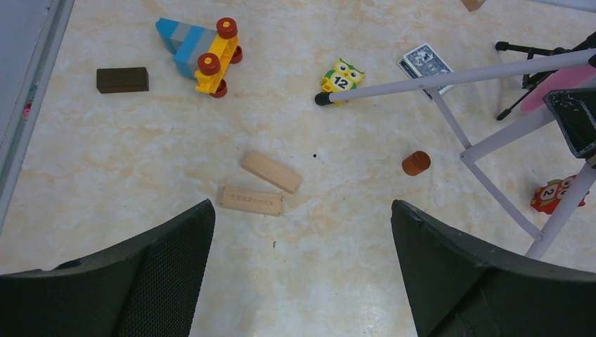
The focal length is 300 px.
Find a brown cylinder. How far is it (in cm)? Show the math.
Position in the image: (417, 163)
Endpoints: (405, 171), (428, 155)
Size in pixels = √((428 - 405)² + (171 - 155)²) = 28 px
Actual size ≈ 3.9 cm
Depth = focal length × actual size / size in pixels = 300 × 3.9 / 28 = 41.8 cm
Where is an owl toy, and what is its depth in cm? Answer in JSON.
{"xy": [342, 78], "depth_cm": 46.2}
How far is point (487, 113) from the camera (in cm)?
52.0
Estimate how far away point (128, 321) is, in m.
0.076
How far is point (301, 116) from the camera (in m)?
0.446
